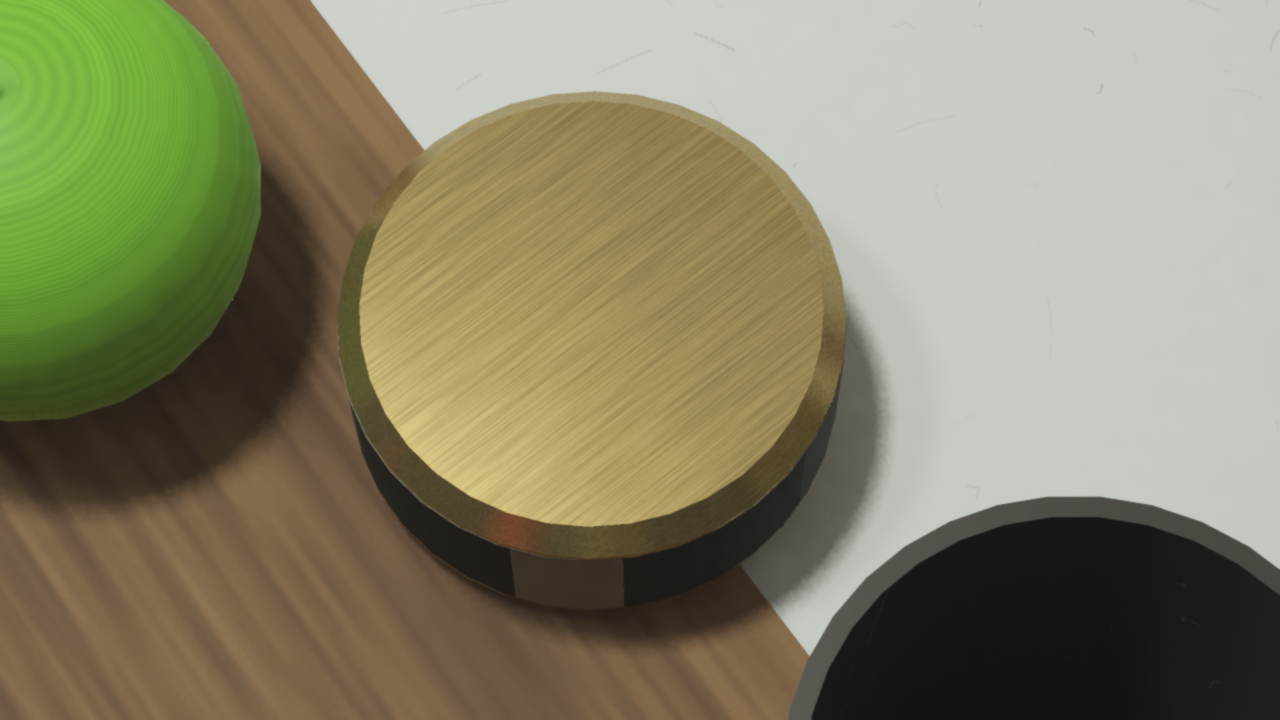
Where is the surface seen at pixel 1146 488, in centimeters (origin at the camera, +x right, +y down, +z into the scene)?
(8.8, 2.2, 53.5)

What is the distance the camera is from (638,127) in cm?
52.2

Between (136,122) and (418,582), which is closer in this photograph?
(136,122)

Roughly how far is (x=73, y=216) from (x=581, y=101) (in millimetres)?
92

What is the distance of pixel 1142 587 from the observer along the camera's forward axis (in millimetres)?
433

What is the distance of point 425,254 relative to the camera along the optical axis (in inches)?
20.20

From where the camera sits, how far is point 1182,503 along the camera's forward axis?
534 mm

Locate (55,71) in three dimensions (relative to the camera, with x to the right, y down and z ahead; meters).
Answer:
(-0.092, -0.046, 0.486)

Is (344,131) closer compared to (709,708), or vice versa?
(709,708)

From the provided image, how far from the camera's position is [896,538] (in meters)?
0.53

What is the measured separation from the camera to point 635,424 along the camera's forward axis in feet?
1.64

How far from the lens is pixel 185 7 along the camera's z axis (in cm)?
57.1

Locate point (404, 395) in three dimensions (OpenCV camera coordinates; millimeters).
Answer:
(-39, 6, 503)

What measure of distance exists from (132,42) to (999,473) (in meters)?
0.17

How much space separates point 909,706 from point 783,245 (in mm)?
91

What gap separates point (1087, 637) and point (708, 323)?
9.1 centimetres

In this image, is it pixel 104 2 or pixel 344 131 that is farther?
pixel 344 131

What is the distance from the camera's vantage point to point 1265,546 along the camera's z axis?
0.53m

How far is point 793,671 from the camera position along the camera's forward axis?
0.52 m

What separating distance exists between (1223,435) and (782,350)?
8.7cm

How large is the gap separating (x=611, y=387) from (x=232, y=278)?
6.6 centimetres
